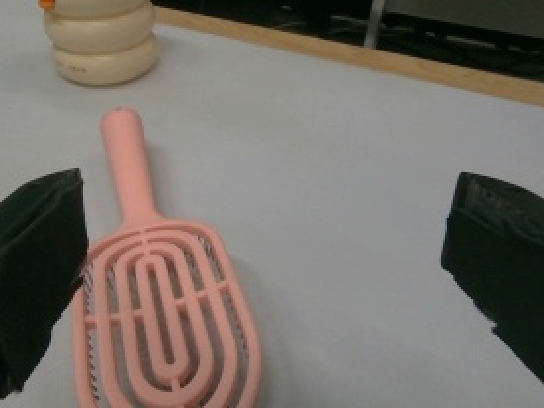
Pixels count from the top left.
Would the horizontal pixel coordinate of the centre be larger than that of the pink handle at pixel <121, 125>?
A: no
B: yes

B

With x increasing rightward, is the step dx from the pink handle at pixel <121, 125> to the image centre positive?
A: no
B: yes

B

